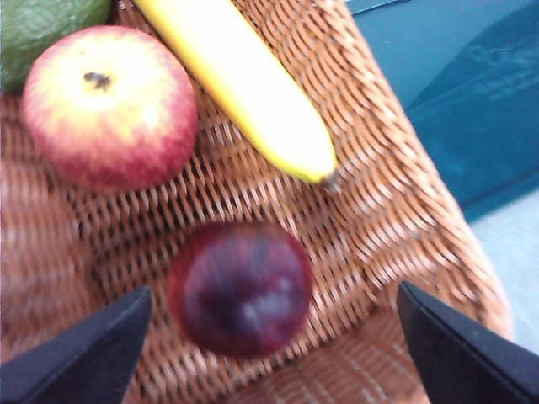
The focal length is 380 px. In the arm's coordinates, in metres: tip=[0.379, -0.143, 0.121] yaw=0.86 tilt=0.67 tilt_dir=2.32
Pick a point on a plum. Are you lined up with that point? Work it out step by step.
Plum: pixel (240, 287)
Going straight down, the gripper lands at: (273, 298)
Error right in the picture ≈ -0.012 m
Error up in the picture ≈ 0.004 m
Picture right, in the arm's axes = (cos(yaw), sin(yaw)) = (cos(0.86), sin(0.86)) = (0.652, 0.758)
Picture up, in the arm's axes = (-sin(yaw), cos(yaw)) = (-0.758, 0.652)
Move = error right * picture right + error up * picture up = -0.012 * (0.652, 0.758) + 0.004 * (-0.758, 0.652) = (-0.011, -0.006) m
Target = tip + move = (0.379, -0.143) + (-0.011, -0.006) = (0.368, -0.149) m
Distance to move = sqrt((-0.011)^2 + (-0.006)^2) = 0.013 m
Lined up (within 0.02 m)? 0.013 < 0.02, so yes
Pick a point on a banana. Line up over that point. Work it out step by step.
Banana: pixel (245, 84)
Going straight down, the gripper lands at: (273, 298)
Error right in the picture ≈ -0.013 m
Error up in the picture ≈ 0.102 m
Picture right, in the arm's axes = (cos(yaw), sin(yaw)) = (cos(0.86), sin(0.86)) = (0.652, 0.758)
Picture up, in the arm's axes = (-sin(yaw), cos(yaw)) = (-0.758, 0.652)
Move = error right * picture right + error up * picture up = -0.013 * (0.652, 0.758) + 0.102 * (-0.758, 0.652) = (-0.086, 0.057) m
Target = tip + move = (0.379, -0.143) + (-0.086, 0.057) = (0.293, -0.086) m
Distance to move = sqrt((-0.086)^2 + 0.057^2) = 0.103 m
Lined up before moving (within 0.02 m)? 0.103 >= 0.02, so no
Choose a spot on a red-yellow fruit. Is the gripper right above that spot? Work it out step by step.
Red-yellow fruit: pixel (110, 104)
Going straight down, the gripper lands at: (273, 298)
Error right in the picture ≈ -0.064 m
Error up in the picture ≈ 0.071 m
Picture right, in the arm's axes = (cos(yaw), sin(yaw)) = (cos(0.86), sin(0.86)) = (0.652, 0.758)
Picture up, in the arm's axes = (-sin(yaw), cos(yaw)) = (-0.758, 0.652)
Move = error right * picture right + error up * picture up = -0.064 * (0.652, 0.758) + 0.071 * (-0.758, 0.652) = (-0.096, -0.002) m
Target = tip + move = (0.379, -0.143) + (-0.096, -0.002) = (0.283, -0.145) m
Distance to move = sqrt((-0.096)^2 + (-0.002)^2) = 0.096 m
Lined up (within 0.02 m)? 0.096 >= 0.02, so no
